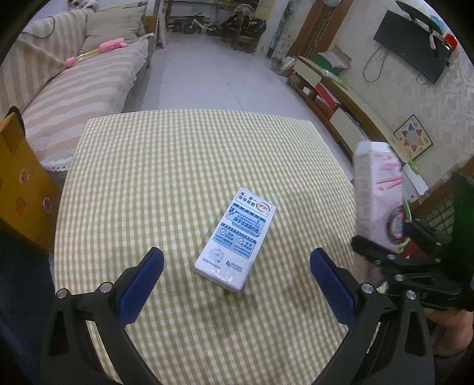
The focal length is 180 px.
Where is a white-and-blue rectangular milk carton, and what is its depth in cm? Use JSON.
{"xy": [235, 240], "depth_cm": 17.8}
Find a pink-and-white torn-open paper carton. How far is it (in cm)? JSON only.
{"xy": [378, 195], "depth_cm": 13.0}
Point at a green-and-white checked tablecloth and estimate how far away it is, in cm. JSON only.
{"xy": [166, 178], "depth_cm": 23.9}
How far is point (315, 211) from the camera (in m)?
0.279
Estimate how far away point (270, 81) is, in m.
1.652
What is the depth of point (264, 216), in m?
0.202
